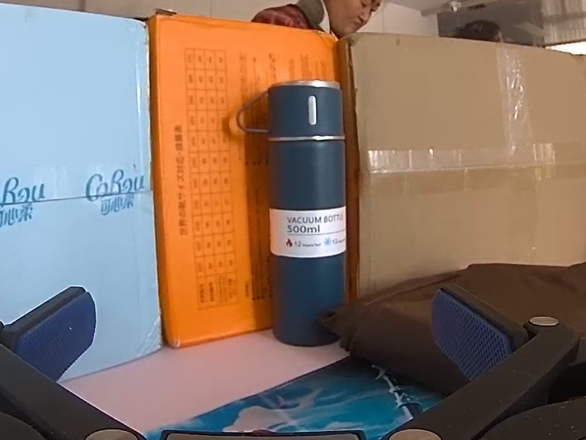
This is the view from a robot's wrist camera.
Q: How broad is the blue vacuum bottle (mm)? Answer in JSON.
A: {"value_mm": 63}
Q: What is the longest measurement of the blue vacuum bottle (mm)? Answer in JSON.
A: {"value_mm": 220}
Q: how far between the orange box at (211, 67) and the blue vacuum bottle at (303, 110)
In mm, please. Answer in JSON.
A: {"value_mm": 94}
